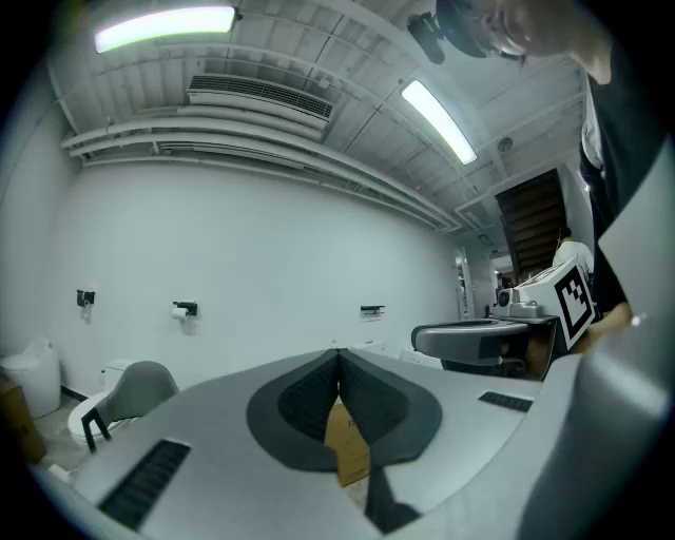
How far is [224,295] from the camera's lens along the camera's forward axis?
1131mm

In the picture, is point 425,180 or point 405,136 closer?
point 405,136

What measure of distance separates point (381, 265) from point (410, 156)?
1496 mm

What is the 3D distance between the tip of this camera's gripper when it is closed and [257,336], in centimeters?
134.1

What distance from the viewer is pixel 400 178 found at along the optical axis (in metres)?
2.10

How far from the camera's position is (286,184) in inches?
63.15

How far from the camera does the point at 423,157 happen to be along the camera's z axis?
1665 mm

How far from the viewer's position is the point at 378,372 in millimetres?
76

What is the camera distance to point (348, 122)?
1.30 metres

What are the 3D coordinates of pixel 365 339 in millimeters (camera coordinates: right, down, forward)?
(347, 748, 1655)

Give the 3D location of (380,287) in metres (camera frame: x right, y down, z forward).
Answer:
(0.567, 0.201, 1.903)

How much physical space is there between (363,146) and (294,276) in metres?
1.71

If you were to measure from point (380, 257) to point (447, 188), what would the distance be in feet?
5.78

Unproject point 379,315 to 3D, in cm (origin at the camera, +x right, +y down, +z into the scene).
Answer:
(53.4, 53.0, 180.4)

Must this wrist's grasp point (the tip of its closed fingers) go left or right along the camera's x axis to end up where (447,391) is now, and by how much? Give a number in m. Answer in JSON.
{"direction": "right", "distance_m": 0.037}

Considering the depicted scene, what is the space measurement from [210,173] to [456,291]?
4.49 meters

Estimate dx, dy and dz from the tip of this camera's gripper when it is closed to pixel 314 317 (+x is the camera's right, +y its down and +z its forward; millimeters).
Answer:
(-185, 386, 1341)

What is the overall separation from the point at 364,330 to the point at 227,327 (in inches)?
52.38

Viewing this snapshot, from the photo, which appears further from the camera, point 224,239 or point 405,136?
point 405,136

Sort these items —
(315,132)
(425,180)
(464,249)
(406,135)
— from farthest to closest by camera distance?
1. (464,249)
2. (425,180)
3. (406,135)
4. (315,132)

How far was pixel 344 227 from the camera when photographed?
6.021 feet

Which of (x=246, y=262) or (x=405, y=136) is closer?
(x=246, y=262)

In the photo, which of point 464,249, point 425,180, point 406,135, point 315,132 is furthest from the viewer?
point 464,249

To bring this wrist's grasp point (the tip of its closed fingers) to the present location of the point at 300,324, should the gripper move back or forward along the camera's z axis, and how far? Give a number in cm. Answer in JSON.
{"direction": "forward", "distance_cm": 126.5}

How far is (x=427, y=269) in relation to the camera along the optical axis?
2.50m

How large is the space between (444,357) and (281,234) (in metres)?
1.54

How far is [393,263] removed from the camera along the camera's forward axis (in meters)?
2.11
